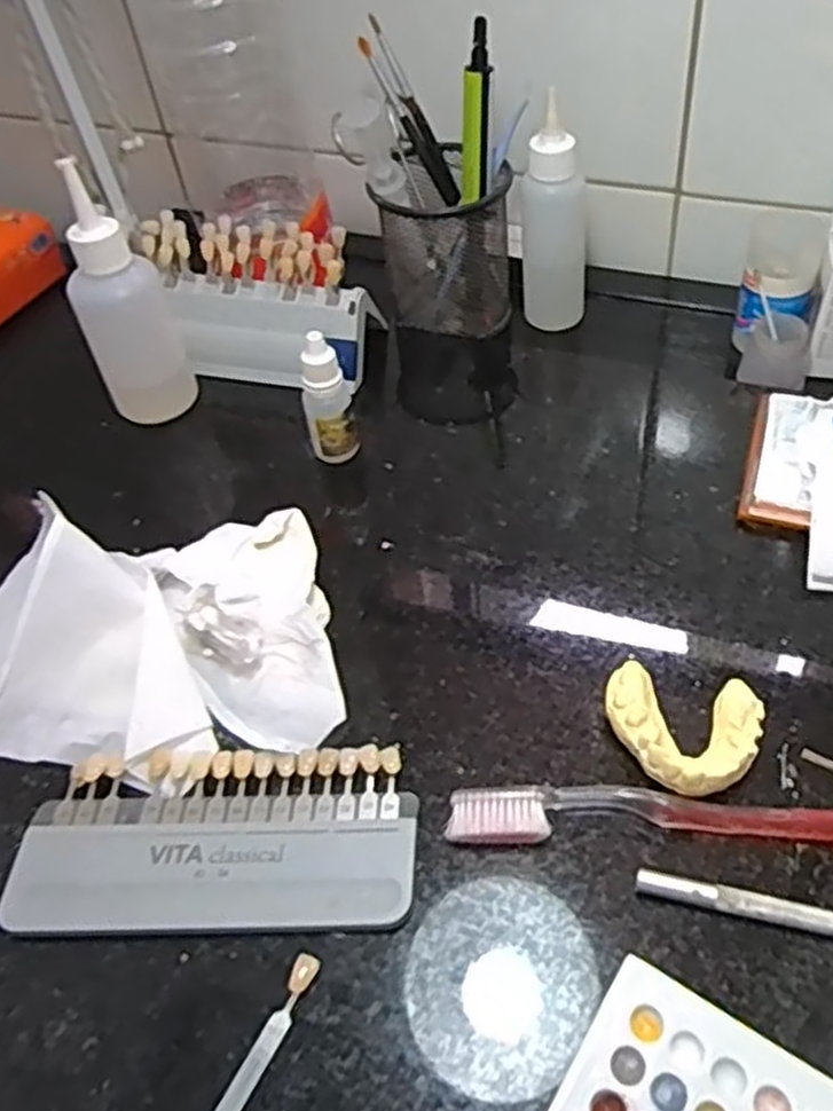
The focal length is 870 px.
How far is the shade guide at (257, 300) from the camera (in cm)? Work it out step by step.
Edges: (133, 231), (357, 391)
Actual size ≈ 16.4 cm
Size in the image = √((357 - 133)² + (391 - 231)²) = 275 px
Depth = focal length × actual size / size in the image = 870 × 16.4 / 275 = 51.9 cm
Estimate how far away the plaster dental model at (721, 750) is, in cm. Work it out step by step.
Edges: (604, 716), (766, 716)
Actual size ≈ 6.4 cm
Size in the image = 766 - 604 = 162 px
Depth = focal length × actual size / size in the image = 870 × 6.4 / 162 = 34.4 cm
